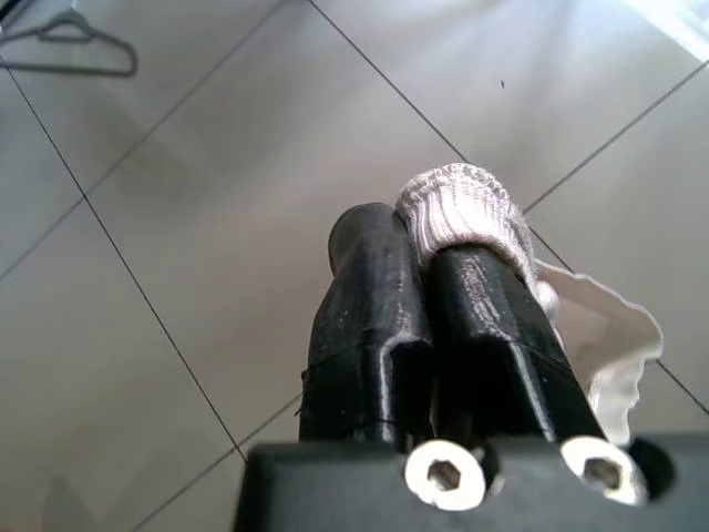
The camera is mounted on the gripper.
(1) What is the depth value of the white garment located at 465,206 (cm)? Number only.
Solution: 7.5
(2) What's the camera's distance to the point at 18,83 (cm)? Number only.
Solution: 94.6
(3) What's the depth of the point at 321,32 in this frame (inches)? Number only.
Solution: 31.2
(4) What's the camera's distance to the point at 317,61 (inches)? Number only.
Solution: 31.0
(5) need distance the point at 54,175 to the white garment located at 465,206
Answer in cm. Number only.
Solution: 103.6
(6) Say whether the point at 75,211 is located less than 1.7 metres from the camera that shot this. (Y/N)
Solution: Y
